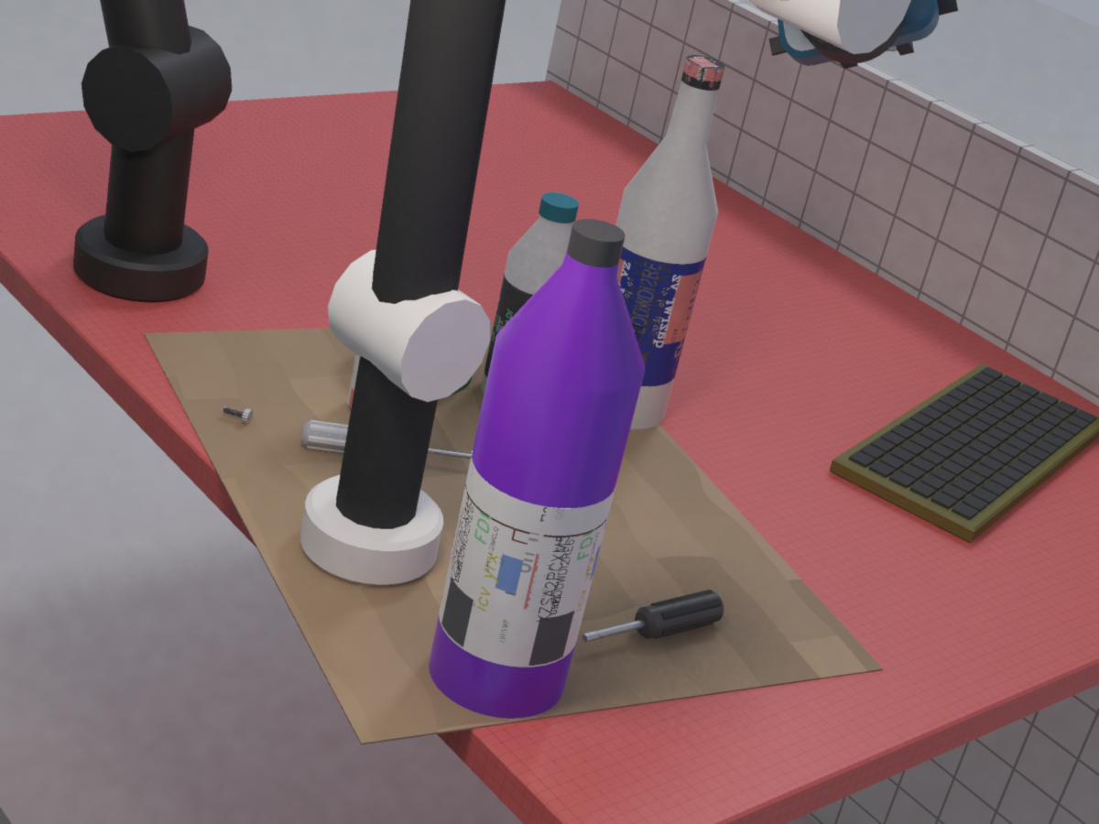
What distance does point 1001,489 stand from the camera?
1.474 meters

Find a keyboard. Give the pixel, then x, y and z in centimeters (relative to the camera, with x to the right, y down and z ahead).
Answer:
[969, 451], at (35.5, 3.4, 152.3)

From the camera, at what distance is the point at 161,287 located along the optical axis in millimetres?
1493

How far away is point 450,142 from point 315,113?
36.66 inches

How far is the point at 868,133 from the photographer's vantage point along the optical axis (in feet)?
6.097

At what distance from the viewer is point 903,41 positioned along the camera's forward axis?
1251 mm

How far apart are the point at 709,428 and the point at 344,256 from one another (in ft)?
1.277

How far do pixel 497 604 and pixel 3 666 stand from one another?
1146mm

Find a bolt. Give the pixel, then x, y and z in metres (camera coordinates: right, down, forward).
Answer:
(239, 414), at (-0.233, 0.002, 1.353)

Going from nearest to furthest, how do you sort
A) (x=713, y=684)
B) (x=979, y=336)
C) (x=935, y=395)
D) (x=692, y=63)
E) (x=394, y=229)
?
1. (x=394, y=229)
2. (x=713, y=684)
3. (x=692, y=63)
4. (x=935, y=395)
5. (x=979, y=336)

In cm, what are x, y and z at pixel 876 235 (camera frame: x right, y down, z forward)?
(34.0, -18.3, 187.2)

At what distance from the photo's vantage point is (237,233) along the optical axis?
165.3cm

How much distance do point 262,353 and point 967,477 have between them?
58.5cm

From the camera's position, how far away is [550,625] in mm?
1082

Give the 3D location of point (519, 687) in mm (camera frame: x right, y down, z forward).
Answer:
(-18, 168, 1099)

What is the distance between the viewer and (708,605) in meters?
1.227

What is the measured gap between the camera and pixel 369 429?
1.170m

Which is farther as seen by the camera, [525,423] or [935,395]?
[935,395]

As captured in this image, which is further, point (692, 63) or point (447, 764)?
point (447, 764)
